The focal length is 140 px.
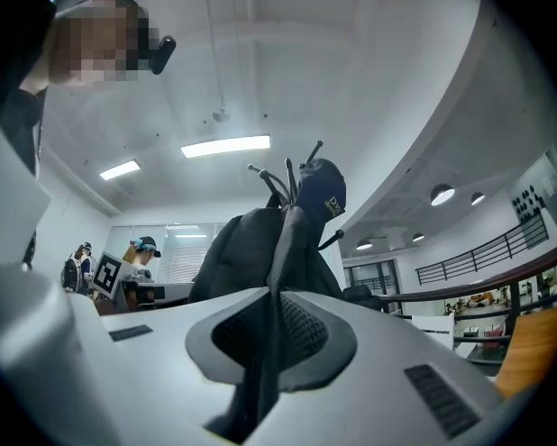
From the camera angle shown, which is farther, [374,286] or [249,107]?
[374,286]

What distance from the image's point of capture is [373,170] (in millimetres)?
1426

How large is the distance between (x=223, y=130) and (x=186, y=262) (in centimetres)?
247.1

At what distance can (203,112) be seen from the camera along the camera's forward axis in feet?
5.644

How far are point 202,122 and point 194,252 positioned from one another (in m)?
2.327

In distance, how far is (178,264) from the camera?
2.093m

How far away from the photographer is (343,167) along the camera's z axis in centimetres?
215.6

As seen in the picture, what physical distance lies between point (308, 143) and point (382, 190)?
1633 mm

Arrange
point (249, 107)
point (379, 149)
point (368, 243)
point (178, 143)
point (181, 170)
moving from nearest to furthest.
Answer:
1. point (379, 149)
2. point (249, 107)
3. point (178, 143)
4. point (181, 170)
5. point (368, 243)

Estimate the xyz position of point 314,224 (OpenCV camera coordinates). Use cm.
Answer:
(7.0, 0.3, 26.3)

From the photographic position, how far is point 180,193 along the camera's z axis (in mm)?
2717

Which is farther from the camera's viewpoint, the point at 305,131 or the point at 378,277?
the point at 378,277

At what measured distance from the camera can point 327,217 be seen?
10.91 inches

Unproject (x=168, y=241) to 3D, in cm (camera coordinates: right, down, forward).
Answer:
(-219.4, 37.4, 225.5)

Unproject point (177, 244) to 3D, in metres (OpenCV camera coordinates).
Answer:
(-1.962, 0.417, 2.260)

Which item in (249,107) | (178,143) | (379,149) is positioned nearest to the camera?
(379,149)

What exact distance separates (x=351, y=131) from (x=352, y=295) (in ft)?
7.631

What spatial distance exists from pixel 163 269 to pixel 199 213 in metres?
1.305

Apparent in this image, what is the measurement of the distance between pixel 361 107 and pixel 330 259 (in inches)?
94.18

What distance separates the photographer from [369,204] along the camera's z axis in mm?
1663

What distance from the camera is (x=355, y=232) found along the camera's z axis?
4.406 metres

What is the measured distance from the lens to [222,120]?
119.5 cm

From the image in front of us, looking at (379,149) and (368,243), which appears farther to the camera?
(368,243)
